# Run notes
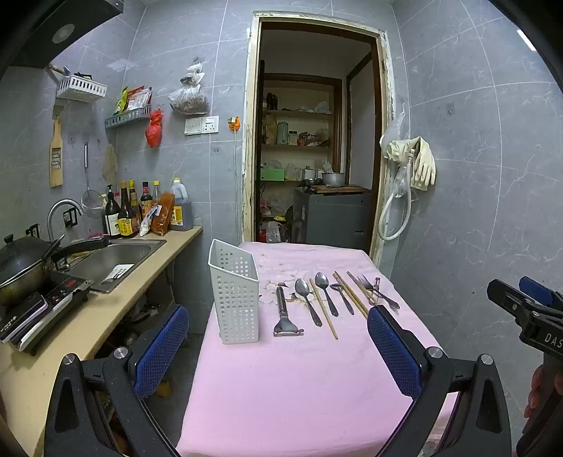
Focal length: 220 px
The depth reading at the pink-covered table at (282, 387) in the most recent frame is 28.2 cm.
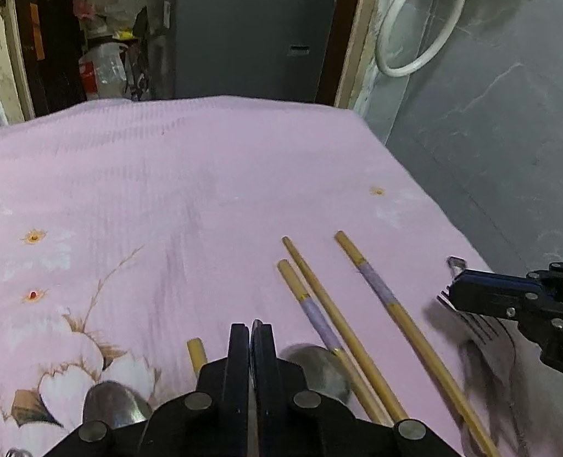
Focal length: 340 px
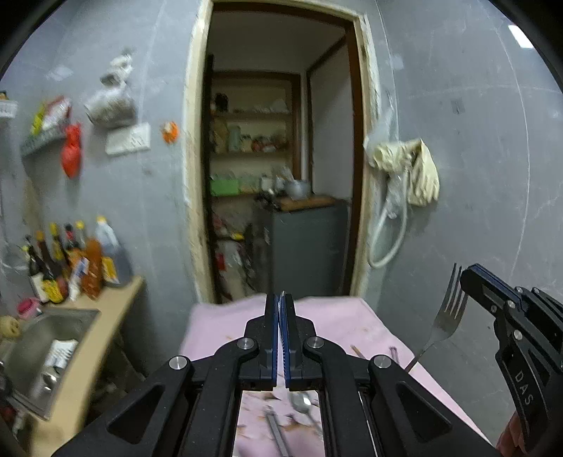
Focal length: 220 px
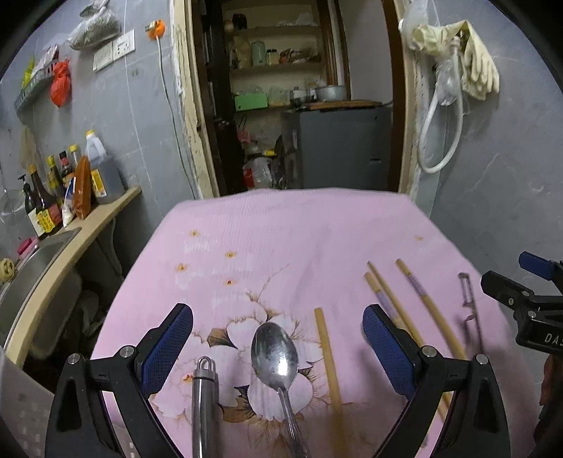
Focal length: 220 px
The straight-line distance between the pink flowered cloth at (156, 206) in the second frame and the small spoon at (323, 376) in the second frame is 15.3 cm.
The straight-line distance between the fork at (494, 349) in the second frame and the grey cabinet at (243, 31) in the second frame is 95.6 cm.
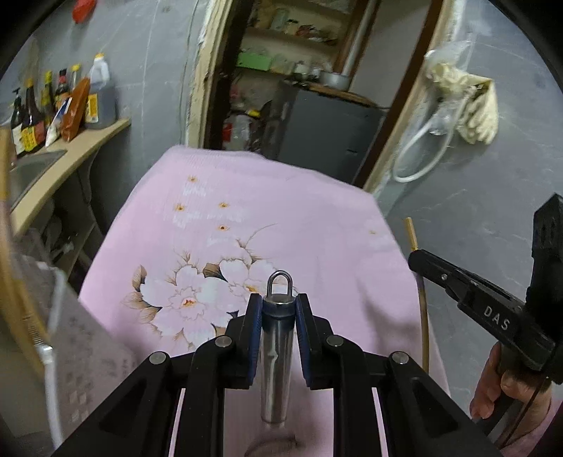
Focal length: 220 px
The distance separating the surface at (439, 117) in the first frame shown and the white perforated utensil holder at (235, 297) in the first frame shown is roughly 105.4 cm.
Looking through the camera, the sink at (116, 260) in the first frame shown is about 79.3 cm away.
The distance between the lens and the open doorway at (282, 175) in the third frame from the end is 195.4 cm.
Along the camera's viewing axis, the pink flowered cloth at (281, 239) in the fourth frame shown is 28.6 cm out.
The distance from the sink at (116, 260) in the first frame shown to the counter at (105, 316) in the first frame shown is 56.2 cm.
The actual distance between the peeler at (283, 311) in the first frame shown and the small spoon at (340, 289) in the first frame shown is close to 18.4 cm.
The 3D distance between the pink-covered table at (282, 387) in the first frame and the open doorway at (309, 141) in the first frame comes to 229.4 cm.
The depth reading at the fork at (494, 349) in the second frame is 18.2 cm.
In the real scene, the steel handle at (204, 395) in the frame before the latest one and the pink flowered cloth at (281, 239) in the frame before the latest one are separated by 20.7 cm, point to point.
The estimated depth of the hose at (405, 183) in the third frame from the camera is 66.6 cm.
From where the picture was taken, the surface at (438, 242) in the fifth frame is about 59.6 cm away.
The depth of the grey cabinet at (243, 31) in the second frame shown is 84.6 cm.
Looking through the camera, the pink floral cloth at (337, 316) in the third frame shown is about 53.4 cm away.
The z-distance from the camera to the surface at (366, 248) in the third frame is 91.8 cm.
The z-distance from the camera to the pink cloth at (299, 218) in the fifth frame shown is 34.2 cm.
